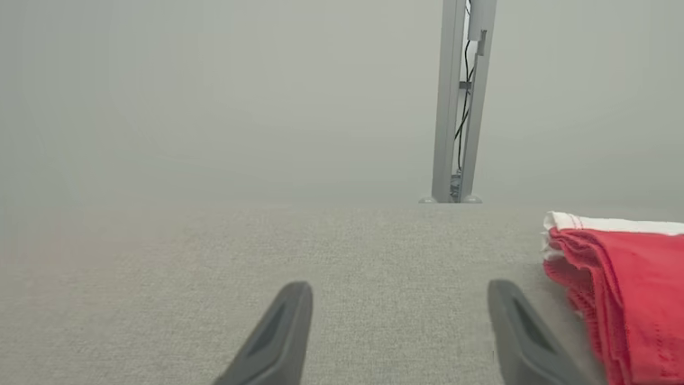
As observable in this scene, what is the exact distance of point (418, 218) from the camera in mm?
409

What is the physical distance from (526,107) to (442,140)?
0.142 m

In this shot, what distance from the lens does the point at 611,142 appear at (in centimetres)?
69.4

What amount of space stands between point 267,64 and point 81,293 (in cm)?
46.3

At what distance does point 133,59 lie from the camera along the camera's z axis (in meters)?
0.716

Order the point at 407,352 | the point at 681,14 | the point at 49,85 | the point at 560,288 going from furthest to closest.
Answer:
the point at 49,85 > the point at 681,14 > the point at 560,288 > the point at 407,352

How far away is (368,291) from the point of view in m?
0.294

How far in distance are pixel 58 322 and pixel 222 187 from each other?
1.665 ft

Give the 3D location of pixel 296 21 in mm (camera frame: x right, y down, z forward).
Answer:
(-62, -235, 673)

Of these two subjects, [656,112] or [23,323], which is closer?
[23,323]

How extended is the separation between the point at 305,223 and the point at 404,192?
386mm

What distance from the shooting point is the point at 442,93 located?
695mm

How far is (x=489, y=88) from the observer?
693 mm

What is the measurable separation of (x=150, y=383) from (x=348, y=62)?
1.803 ft

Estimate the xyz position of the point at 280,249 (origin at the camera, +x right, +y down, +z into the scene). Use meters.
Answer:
(-0.049, 0.046, 0.360)

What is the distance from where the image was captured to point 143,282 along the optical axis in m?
0.327

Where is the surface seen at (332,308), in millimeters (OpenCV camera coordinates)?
(-7, 74, 279)

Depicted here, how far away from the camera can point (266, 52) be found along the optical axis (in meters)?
0.694

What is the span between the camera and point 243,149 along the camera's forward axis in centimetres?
75.9

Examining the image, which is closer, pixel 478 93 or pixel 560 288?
pixel 560 288

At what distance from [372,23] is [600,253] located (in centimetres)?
53.1

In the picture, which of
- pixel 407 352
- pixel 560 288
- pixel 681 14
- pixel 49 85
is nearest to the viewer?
pixel 407 352

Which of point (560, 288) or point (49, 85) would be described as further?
point (49, 85)
